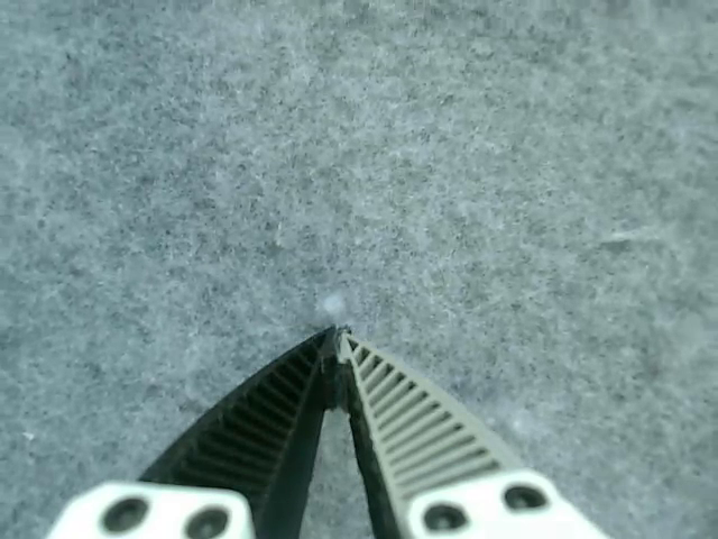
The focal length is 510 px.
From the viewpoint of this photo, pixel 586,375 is 0.135m away.
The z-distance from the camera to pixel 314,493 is 0.132m.
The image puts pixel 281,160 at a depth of 0.142m.
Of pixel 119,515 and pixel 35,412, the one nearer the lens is pixel 119,515.
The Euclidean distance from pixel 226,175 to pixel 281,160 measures 0.016m.
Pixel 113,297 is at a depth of 0.139m.
